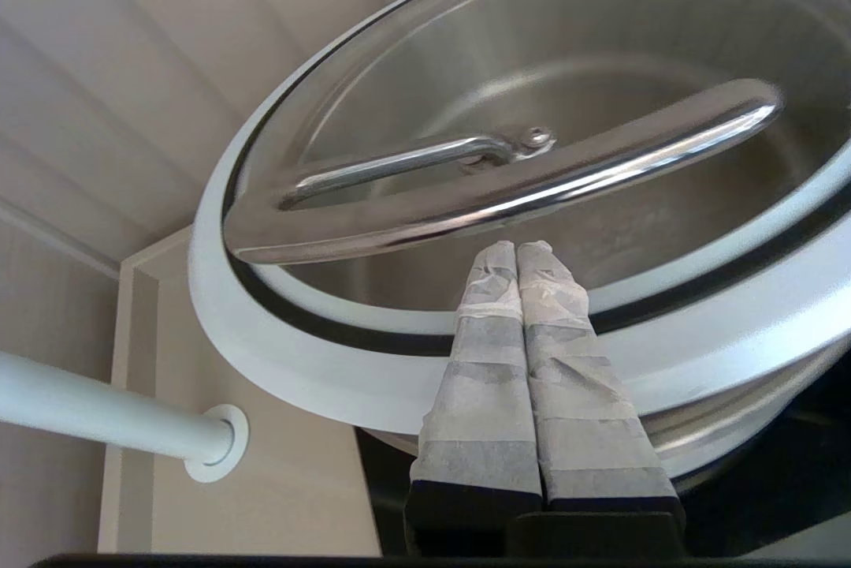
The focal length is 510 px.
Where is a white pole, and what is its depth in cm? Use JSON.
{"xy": [25, 393], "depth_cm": 25.9}
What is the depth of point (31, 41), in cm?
36.6
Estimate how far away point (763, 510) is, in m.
0.264
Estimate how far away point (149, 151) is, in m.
0.449
